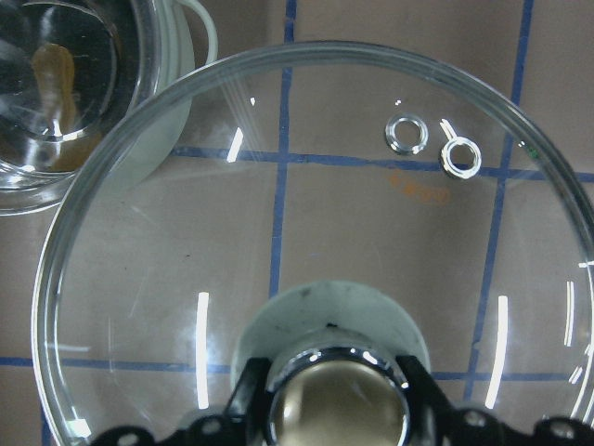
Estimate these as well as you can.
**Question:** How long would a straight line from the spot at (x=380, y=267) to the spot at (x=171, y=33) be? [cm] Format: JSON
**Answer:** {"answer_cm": 30.3}

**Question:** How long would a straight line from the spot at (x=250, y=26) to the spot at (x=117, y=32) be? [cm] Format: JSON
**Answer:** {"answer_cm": 12.2}

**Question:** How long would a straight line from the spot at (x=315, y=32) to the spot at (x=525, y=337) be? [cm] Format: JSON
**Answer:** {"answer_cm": 40.2}

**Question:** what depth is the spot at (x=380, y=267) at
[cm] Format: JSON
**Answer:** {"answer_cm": 46.9}

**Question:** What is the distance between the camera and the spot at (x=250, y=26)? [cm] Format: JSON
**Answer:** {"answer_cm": 41.8}

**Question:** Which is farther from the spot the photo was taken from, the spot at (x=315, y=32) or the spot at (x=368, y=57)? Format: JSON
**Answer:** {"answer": "spot at (x=315, y=32)"}

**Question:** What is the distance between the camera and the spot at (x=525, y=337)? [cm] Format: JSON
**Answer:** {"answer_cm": 48.5}

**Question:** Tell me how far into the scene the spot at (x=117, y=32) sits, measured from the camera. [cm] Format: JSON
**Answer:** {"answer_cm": 37.2}

